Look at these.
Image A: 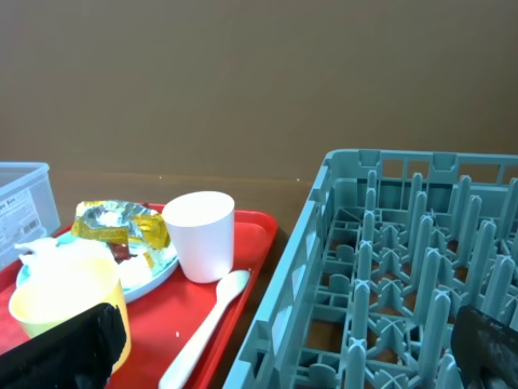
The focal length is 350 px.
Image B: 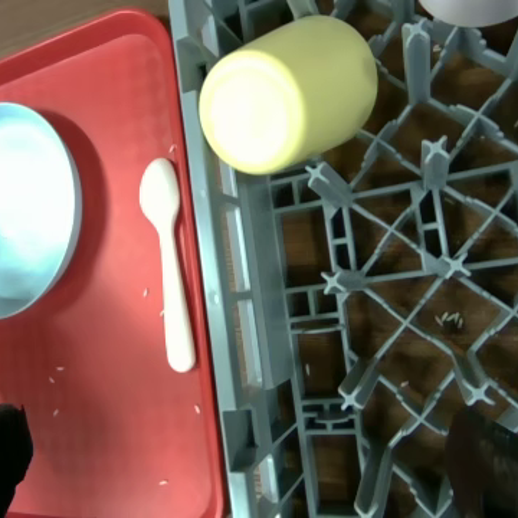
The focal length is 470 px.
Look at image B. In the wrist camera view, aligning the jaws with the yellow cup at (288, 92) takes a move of 2 centimeters right and 5 centimeters up.
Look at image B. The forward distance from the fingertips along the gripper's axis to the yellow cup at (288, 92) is 14 centimeters.
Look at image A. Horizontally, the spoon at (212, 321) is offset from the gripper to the left.
